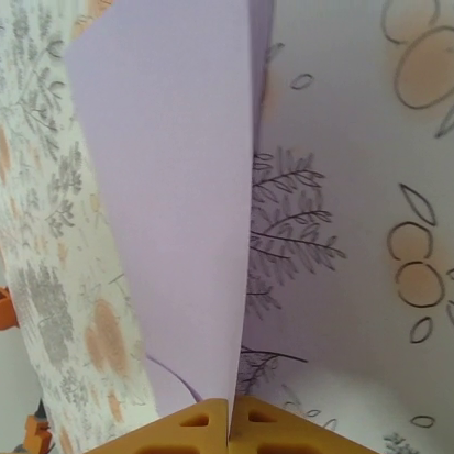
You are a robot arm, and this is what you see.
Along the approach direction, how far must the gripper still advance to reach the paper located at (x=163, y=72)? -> approximately 71 millimetres
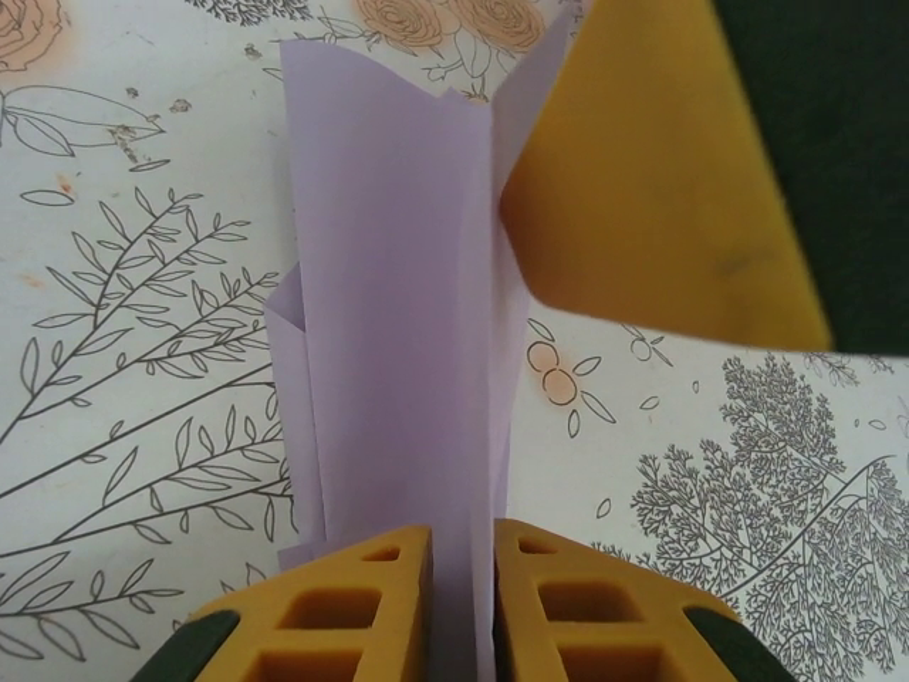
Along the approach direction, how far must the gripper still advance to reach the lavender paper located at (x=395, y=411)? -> approximately 22 millimetres
